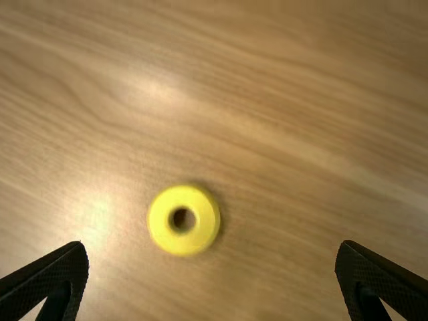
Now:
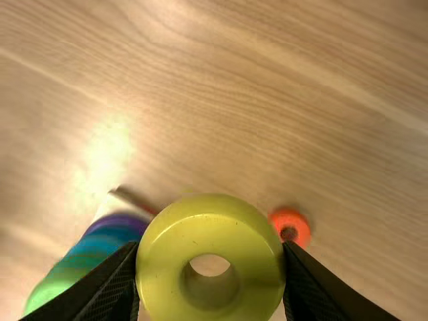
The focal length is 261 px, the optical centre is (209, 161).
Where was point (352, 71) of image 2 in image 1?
[355, 150]
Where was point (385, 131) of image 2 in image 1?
[411, 226]
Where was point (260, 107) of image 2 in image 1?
[240, 199]
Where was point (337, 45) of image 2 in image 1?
[331, 119]
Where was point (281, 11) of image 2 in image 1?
[258, 82]
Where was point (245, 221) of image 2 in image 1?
moved
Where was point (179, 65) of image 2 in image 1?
[134, 148]
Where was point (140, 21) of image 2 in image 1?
[88, 98]
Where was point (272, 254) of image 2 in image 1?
moved
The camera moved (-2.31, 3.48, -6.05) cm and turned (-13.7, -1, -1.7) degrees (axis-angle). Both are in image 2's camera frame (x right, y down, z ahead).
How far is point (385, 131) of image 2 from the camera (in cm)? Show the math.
Match in image 1: (411, 226)
Lens distortion: small
Without the rotation = (411, 226) rotated by (13.7, 1, 1.7) degrees = (411, 169)
Shift in y = 169 - 131 = 38 px
Pixels from centre = 169 - 161 = 8 px
Depth = (focal length × move down - pixels from centre × move ahead) / shift = (261 × 3.48 - 8 × (-6.05)) / 38 = (908.28 - (-48.4)) / 38 = 956.68 / 38 = 25.2 cm
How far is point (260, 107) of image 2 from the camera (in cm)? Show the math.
Match in image 1: (240, 199)
Lens distortion: small
Without the rotation = (240, 199) rotated by (13.7, 1, 1.7) degrees = (244, 137)
Shift in y = 137 - 107 = 30 px
Pixels from centre = 137 - 161 = -24 px
Depth = (focal length × move down - pixels from centre × move ahead) / shift = (261 × 3.48 - (-24) × (-6.05)) / 30 = (908.28 - 145.2) / 30 = 763.08 / 30 = 25.4 cm
